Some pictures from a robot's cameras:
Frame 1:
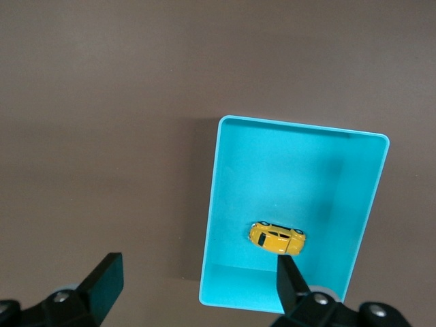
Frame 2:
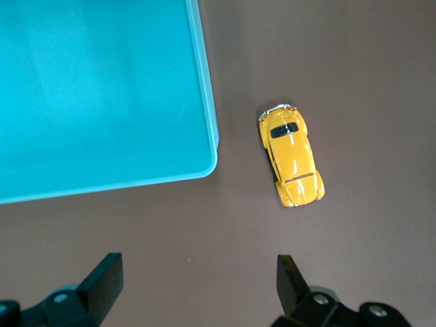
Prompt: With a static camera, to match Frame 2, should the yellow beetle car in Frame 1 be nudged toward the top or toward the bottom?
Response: Toward the top.

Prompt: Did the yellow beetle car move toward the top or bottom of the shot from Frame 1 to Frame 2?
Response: Top.

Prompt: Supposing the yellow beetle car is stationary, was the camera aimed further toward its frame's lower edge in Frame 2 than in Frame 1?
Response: Yes.

